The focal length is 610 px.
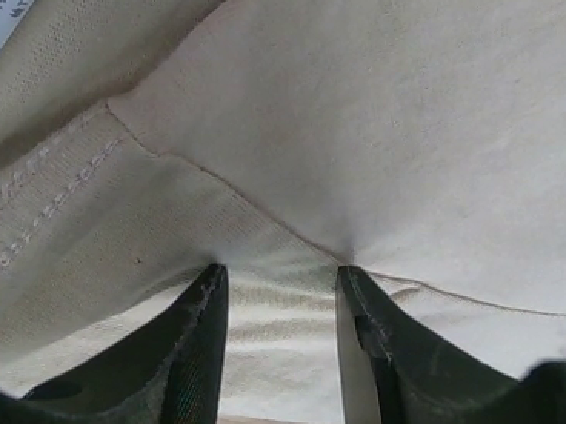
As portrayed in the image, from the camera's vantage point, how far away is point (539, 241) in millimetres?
179

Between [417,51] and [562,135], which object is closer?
[417,51]

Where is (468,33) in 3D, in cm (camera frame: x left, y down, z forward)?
(-3.5, -3.4, 11.2)

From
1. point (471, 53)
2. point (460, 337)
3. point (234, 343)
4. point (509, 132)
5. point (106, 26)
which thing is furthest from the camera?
point (460, 337)

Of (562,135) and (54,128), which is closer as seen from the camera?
(54,128)

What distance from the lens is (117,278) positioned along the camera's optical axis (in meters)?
0.126

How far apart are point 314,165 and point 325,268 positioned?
0.037m

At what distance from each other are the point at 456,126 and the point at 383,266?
1.94 inches

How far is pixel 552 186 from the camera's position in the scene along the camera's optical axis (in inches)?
6.35

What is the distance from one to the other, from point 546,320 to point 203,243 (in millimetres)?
144

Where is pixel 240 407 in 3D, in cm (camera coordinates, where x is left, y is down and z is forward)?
(1.4, 6.6, 20.5)

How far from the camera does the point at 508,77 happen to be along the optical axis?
124 mm

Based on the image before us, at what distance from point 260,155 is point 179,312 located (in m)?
0.036

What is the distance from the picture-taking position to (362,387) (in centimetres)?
9.5

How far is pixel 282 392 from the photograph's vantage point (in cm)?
20.5

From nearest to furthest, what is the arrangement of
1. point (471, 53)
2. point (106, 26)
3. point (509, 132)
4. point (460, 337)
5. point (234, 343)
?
point (106, 26) < point (471, 53) < point (509, 132) < point (234, 343) < point (460, 337)

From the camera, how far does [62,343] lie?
14.6 cm

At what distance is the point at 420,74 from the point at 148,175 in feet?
0.183

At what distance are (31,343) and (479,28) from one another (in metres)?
0.108

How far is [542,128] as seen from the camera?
141 millimetres

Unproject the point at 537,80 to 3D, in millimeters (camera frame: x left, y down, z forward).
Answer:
(-55, -28, 128)

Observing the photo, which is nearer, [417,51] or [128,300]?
[417,51]

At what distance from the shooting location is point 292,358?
0.627ft
